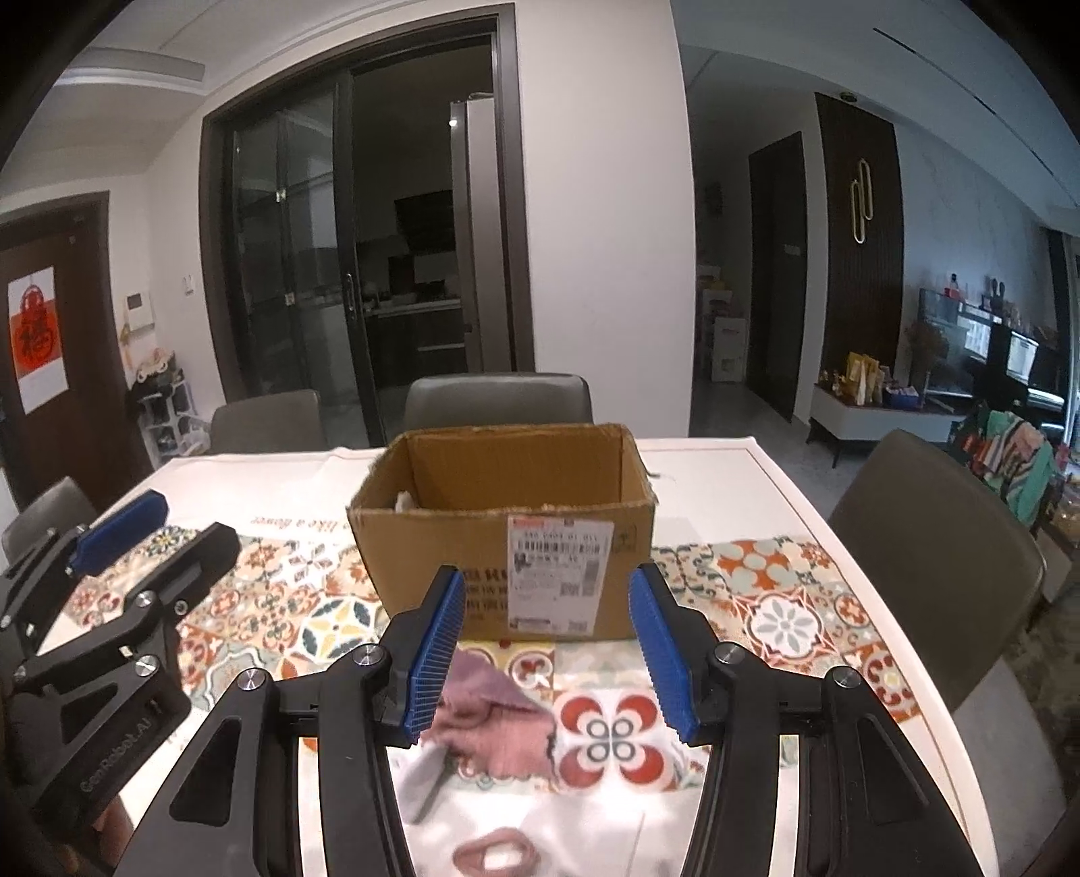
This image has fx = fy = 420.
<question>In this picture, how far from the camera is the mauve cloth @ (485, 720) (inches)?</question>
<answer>10.7 in</answer>
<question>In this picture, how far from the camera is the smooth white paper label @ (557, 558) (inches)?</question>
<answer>11.7 in</answer>
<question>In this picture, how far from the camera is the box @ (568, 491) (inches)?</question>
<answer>17.0 in</answer>
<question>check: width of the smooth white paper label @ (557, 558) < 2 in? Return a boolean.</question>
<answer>False</answer>
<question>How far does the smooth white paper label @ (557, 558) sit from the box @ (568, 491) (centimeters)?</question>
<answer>14.2 cm</answer>
